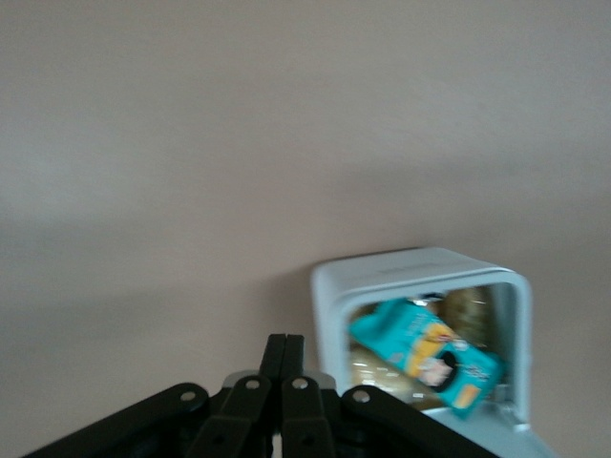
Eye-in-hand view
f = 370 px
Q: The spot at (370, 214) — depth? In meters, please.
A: 0.369 meters
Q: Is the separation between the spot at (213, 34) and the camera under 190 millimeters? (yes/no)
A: No
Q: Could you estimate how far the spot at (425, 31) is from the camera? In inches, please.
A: 13.8 inches
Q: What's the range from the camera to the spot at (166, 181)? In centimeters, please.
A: 33.8 centimeters
